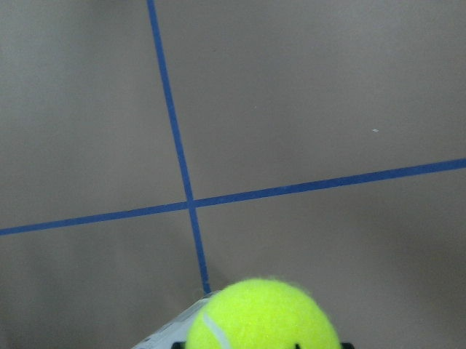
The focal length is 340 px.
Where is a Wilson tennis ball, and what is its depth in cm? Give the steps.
Pixel: (258, 313)
Endpoints: (198, 313), (324, 313)
Apparent size = 324 − 198 = 126 px
True size ≈ 5.3 cm
Depth = focal length × true size / apparent size = 340 × 5.3 / 126 = 14.3 cm
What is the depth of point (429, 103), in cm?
35.2
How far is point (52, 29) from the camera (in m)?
0.485
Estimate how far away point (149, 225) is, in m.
0.455
